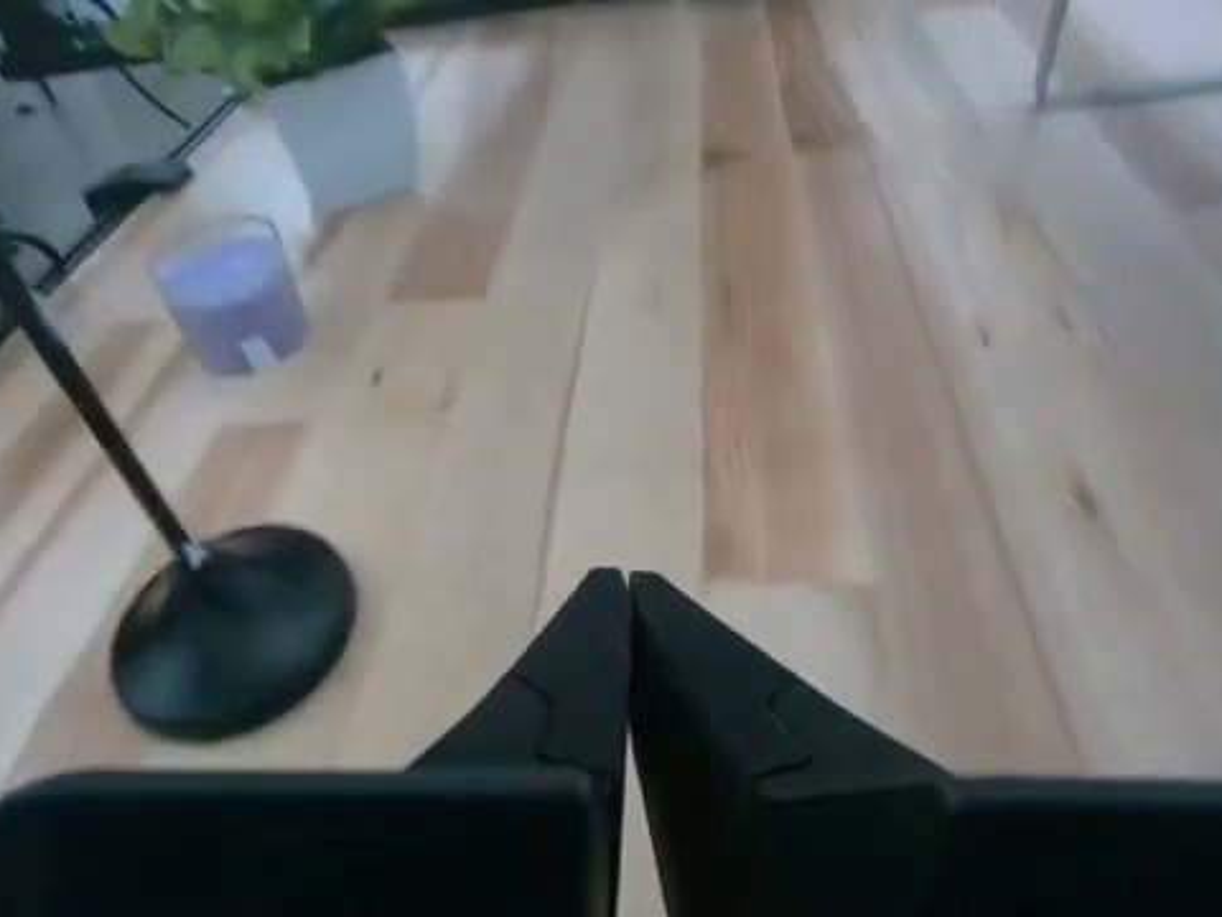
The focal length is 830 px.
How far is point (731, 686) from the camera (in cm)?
7.2
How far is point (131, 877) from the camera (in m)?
0.036
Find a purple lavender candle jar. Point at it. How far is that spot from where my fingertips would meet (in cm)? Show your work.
Where the fingertips would meet: pixel (627, 605), depth ≈ 10.9 cm
Purple lavender candle jar: pixel (222, 276), depth ≈ 32.3 cm
Ahead = object depth - fingertip depth = 32.3 - 10.9 = 21.4 cm
Right of the fingertips ≈ -13.7 cm
Down from the fingertips ≈ -9.2 cm
Total distance = sqrt(ahead^2 + right^2 + down^2) = sqrt(21.4^2 + (-13.7)^2 + (-9.2)^2) = 27.0 cm
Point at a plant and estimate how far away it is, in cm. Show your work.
Pixel: (260, 42)
Edges: (113, 47), (383, 47)
Size in pixels = 383 - 113 = 270 px
Physical size ≈ 11.4 cm
Distance = focal length * physical size / size in pixels = 830 * 11.4 / 270 = 35.0 cm
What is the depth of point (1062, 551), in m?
0.215
